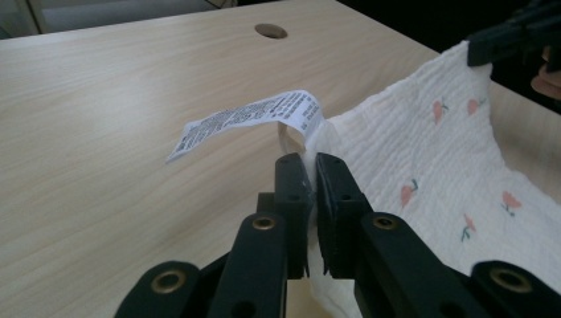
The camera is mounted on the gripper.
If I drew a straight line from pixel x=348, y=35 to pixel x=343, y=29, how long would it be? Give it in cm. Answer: The vector from pixel x=348, y=35 to pixel x=343, y=29 has a length of 1.8 cm.
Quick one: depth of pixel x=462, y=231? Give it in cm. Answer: From the lens, pixel x=462, y=231 is about 22.5 cm away.
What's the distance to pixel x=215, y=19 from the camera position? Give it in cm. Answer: The distance from the camera to pixel x=215, y=19 is 40.3 cm.
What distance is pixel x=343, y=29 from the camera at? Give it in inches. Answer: Along the camera's viewing axis, pixel x=343, y=29 is 18.9 in out.
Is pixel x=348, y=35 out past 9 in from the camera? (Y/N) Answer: Y
